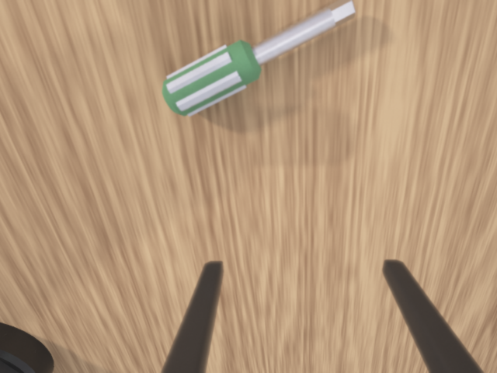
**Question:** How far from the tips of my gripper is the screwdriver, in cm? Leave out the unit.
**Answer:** 9.4

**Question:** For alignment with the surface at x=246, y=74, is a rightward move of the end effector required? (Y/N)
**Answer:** N

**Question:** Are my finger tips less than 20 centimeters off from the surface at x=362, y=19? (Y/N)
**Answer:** Y

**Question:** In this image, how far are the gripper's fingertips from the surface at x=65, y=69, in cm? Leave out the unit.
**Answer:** 15.0

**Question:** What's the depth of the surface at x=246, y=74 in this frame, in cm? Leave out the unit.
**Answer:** 13.8

